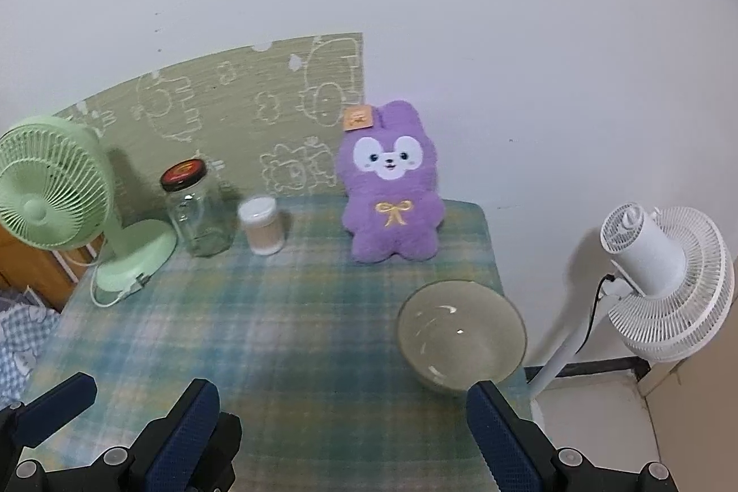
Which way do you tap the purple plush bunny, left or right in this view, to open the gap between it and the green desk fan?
right
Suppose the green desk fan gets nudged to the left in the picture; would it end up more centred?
no
